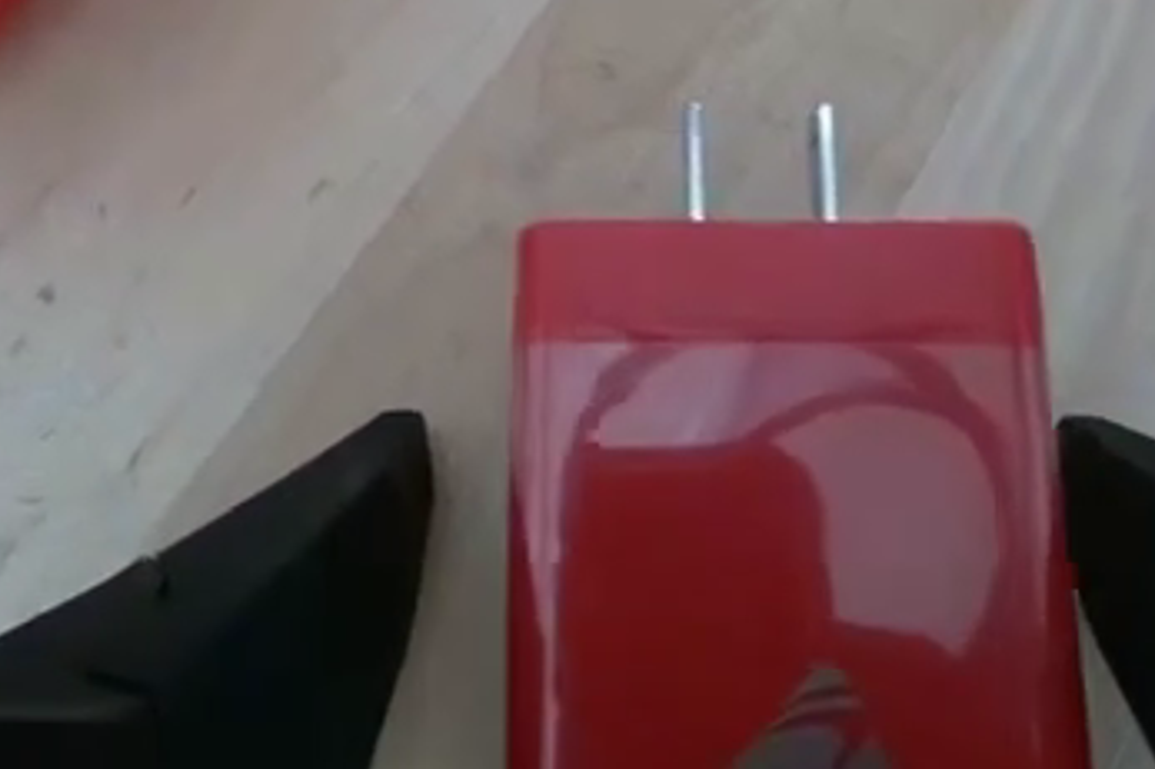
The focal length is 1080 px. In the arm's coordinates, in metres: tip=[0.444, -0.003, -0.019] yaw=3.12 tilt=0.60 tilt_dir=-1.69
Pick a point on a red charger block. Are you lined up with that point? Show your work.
Red charger block: at (777, 530)
Going straight down, the gripper lands at: (734, 455)
Gap right in the picture ≈ 0.001 m
Gap up in the picture ≈ -0.007 m
Picture right, in the arm's axes = (cos(yaw), sin(yaw)) = (cos(3.12), sin(3.12)) = (-1.000, 0.022)
Picture up, in the arm's axes = (-sin(yaw), cos(yaw)) = (-0.022, -1.000)
Move = gap right · picture right + gap up · picture up = 0.001 · (-1.000, 0.022) + (-0.007) · (-0.022, -1.000) = (-0.001, 0.007) m
Goal = tip + move = (0.444, -0.003) + (-0.001, 0.007) = (0.443, 0.004) m
Distance to move = √((-0.001)² + 0.007²) = 0.007 m
Lined up (within 0.02 m)? 0.007 < 0.02, so yes
